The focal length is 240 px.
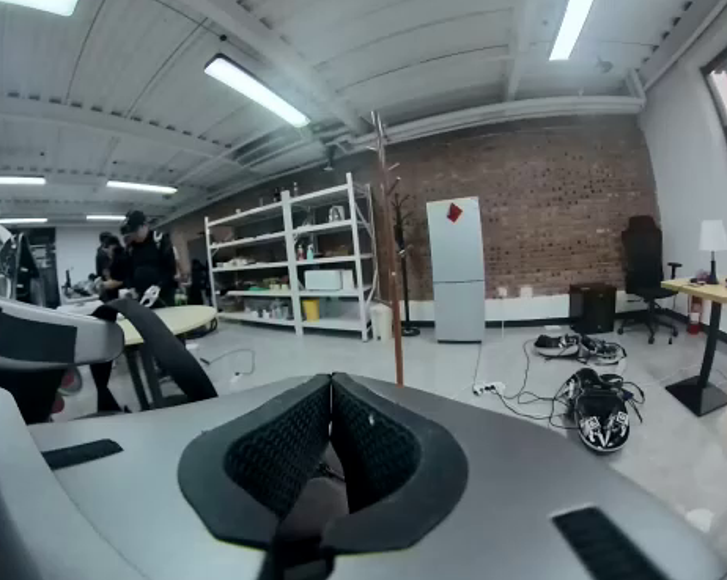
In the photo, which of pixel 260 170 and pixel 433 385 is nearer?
pixel 433 385

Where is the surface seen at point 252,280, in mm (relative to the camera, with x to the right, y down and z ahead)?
(-2021, -145, 4042)

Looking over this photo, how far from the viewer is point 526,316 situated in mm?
2630

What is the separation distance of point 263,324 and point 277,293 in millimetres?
820

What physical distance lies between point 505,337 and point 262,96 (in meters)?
3.31

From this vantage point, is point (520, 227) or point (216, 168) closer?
point (520, 227)

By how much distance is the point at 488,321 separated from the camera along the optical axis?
281.3cm

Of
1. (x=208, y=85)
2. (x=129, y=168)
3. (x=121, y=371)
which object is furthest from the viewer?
(x=129, y=168)

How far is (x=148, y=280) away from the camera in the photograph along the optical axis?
4.624 ft

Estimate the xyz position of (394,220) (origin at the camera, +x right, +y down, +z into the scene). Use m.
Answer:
(0.406, -0.879, 2.964)

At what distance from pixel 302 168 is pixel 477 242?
261.6cm

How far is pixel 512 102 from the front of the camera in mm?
1863

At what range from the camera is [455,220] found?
7.242ft

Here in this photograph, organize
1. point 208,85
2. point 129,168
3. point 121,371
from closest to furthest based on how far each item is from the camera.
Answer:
point 208,85, point 121,371, point 129,168

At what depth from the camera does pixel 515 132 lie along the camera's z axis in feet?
7.38

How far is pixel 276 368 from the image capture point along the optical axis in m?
2.16

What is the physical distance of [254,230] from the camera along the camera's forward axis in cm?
386.4

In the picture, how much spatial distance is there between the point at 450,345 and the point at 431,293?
0.76 metres

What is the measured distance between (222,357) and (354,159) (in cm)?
306.8

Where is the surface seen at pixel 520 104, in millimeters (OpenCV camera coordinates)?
(1710, -1850, 1842)

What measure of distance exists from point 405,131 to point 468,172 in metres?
0.89

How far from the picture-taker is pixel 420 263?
2.98 metres

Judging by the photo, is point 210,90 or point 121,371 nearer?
point 210,90
